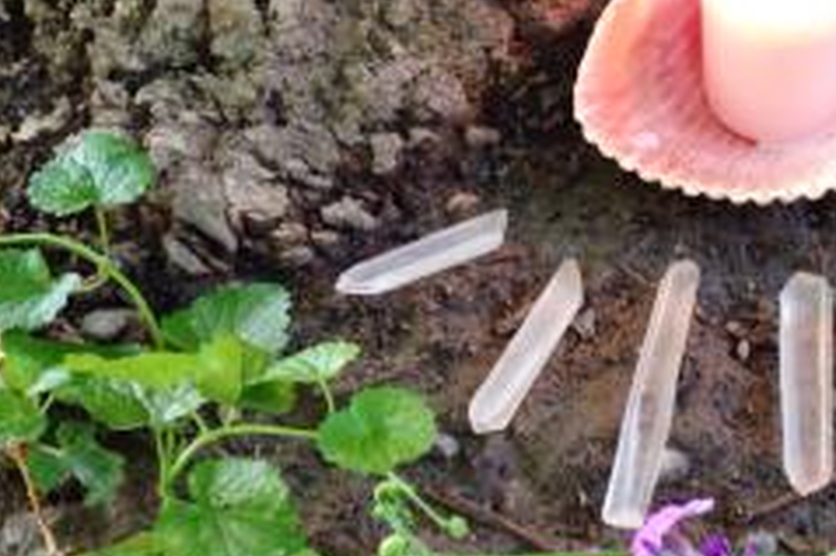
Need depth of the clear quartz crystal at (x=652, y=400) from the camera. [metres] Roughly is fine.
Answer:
0.51
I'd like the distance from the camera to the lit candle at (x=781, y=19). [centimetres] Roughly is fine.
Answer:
53
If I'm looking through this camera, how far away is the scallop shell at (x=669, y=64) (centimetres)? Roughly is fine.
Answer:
57
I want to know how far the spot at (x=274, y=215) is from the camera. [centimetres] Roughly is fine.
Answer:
52
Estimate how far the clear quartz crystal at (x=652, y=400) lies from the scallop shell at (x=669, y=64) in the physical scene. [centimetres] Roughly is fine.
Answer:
11
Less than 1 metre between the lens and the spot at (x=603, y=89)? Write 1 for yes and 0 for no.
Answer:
1
